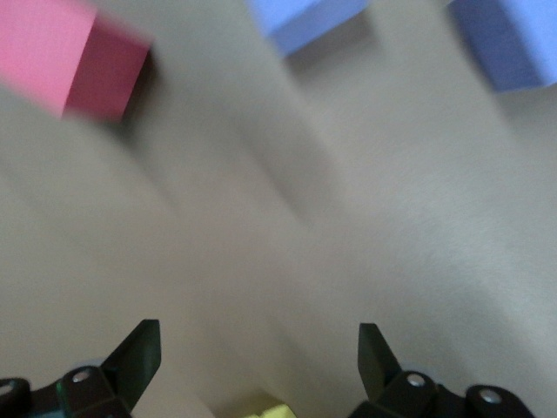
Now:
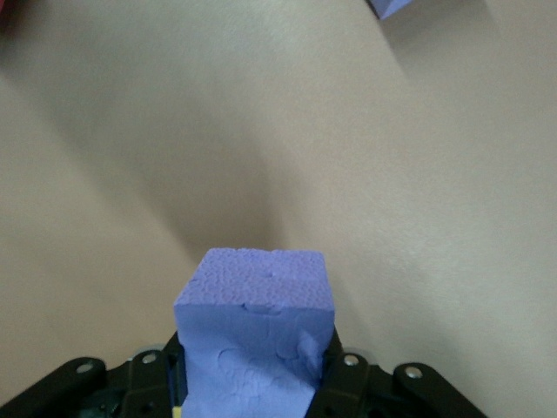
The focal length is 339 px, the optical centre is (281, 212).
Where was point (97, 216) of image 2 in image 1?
[212, 278]
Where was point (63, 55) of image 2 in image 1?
[179, 140]
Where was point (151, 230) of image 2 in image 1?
[262, 289]
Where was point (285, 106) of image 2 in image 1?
[391, 178]
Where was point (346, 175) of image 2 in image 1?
[450, 239]
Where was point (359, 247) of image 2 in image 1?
[461, 304]
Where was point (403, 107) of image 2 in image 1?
[510, 175]
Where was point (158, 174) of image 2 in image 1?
[268, 241]
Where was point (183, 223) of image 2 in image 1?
[291, 283]
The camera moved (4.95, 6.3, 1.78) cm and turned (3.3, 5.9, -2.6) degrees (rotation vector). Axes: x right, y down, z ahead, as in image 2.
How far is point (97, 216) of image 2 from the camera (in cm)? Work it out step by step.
In image 1: (212, 278)
Lens distortion: small
Corrected for the turn = (212, 278) rotated by (-3.3, -5.9, 2.6) degrees = (170, 296)
Disparity in y = 296 - 216 = 80 px
Pixels from centre = 296 - 212 = 84 px
Depth = (focal length * move down - pixels from centre * move ahead) / disparity = (339 * 6.3 - 84 * 1.78) / 80 = (2135.7 - 149.52) / 80 = 1986.18 / 80 = 24.8 cm
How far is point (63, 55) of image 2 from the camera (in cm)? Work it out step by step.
In image 1: (179, 140)
Lens distortion: small
Corrected for the turn = (179, 140) rotated by (-3.3, -5.9, 2.6) degrees = (144, 152)
Disparity in y = 152 - 55 = 97 px
Pixels from centre = 152 - 212 = -60 px
Depth = (focal length * move down - pixels from centre * move ahead) / disparity = (339 * 6.3 - (-60) * 1.78) / 97 = (2135.7 - (-106.8)) / 97 = 2242.5 / 97 = 23.1 cm
